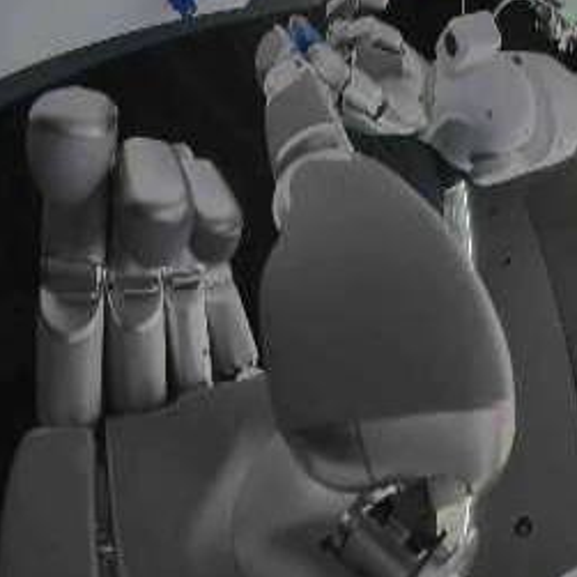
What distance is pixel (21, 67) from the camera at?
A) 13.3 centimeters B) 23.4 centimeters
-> A)
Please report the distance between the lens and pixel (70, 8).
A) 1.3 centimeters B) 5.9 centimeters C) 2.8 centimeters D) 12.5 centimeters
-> D)
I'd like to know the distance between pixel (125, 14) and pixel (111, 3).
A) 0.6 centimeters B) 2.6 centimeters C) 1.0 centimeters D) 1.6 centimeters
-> B)
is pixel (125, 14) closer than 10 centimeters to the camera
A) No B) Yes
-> A)
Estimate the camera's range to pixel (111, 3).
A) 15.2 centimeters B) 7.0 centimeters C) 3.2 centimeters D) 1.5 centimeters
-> A)
